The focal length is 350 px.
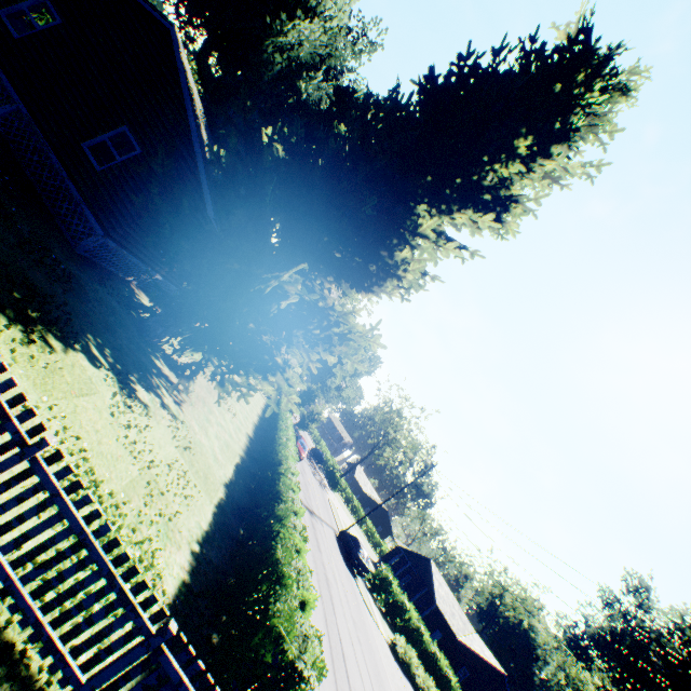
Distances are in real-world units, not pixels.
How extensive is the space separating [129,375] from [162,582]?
570 centimetres

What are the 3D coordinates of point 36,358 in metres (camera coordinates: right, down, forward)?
(-5.85, 0.26, 6.54)

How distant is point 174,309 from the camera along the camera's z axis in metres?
12.8

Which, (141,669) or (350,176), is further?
(350,176)

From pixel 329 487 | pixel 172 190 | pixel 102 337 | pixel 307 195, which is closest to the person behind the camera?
pixel 102 337

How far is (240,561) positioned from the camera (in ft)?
27.2

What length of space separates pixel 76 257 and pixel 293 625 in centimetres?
1223

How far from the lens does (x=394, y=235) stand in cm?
1250

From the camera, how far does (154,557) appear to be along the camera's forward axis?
20.9 ft

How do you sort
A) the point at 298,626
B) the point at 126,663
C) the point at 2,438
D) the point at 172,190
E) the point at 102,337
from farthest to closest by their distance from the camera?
the point at 172,190 → the point at 102,337 → the point at 298,626 → the point at 2,438 → the point at 126,663

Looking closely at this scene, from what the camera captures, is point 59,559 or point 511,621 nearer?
point 59,559

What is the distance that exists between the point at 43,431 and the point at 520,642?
81.7 metres

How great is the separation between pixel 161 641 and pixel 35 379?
5.01 m

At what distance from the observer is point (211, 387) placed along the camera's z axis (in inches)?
729

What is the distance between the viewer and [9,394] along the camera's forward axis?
214 inches

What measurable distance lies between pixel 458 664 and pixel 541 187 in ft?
147

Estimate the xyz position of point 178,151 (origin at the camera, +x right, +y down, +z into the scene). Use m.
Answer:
(-5.89, -6.84, 12.20)

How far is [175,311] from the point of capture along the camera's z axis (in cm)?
1284

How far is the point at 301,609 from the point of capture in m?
7.01

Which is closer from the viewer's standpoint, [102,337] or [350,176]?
[102,337]

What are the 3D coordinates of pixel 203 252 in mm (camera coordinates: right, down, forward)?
(-4575, -3009, 11133)

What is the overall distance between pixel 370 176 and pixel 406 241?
126 inches

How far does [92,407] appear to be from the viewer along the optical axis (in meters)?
7.33
